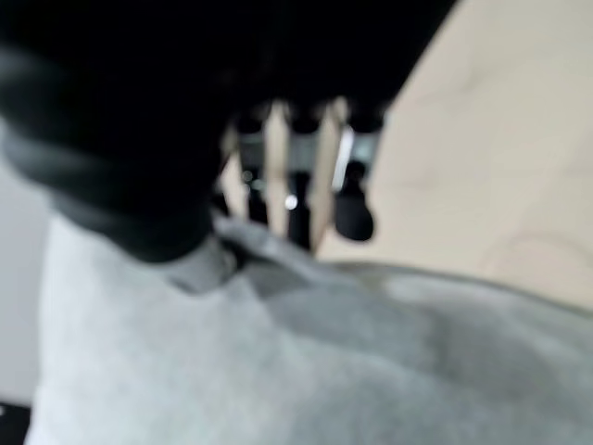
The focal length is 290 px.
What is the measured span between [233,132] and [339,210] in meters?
0.05

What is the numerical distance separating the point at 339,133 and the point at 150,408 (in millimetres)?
111

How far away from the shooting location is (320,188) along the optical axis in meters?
0.13

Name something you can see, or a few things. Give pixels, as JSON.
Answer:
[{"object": "cloth", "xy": [278, 362]}]

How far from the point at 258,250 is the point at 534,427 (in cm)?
9.8

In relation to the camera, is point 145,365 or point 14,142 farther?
point 145,365

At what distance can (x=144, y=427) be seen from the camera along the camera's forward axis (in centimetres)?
8.4

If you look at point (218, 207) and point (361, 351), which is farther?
point (218, 207)

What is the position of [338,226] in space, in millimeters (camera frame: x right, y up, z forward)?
(24, 4, 127)

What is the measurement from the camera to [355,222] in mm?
124

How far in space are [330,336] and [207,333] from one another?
0.04 meters

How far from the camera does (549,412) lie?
0.09 meters

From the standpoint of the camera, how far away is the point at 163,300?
9.6cm

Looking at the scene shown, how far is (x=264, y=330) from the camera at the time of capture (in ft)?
0.30

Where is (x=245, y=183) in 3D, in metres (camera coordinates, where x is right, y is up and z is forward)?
(-0.017, 0.024, 0.132)

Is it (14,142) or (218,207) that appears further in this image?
(218,207)

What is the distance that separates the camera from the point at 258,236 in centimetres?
10.4

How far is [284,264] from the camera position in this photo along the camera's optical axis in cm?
10.2
